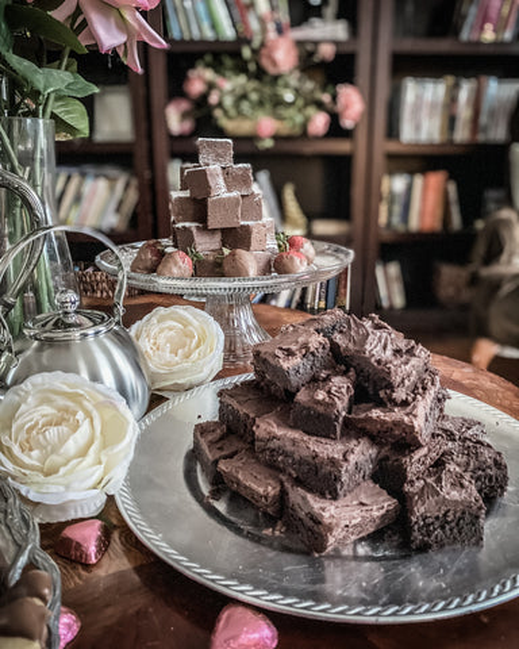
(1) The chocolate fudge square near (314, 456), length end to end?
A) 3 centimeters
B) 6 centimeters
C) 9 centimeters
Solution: C
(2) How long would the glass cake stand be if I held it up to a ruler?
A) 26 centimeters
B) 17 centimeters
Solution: A
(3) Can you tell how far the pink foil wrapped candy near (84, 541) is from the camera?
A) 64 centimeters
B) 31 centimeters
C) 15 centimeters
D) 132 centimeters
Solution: A
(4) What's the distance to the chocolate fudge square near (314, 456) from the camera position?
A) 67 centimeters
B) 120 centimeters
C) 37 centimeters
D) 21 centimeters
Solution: A
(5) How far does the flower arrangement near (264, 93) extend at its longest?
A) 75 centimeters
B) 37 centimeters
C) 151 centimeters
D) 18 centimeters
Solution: B
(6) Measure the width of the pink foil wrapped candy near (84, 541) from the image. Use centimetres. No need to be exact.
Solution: 3 centimeters
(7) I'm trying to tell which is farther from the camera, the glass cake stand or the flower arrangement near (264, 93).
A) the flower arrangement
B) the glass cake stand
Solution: A
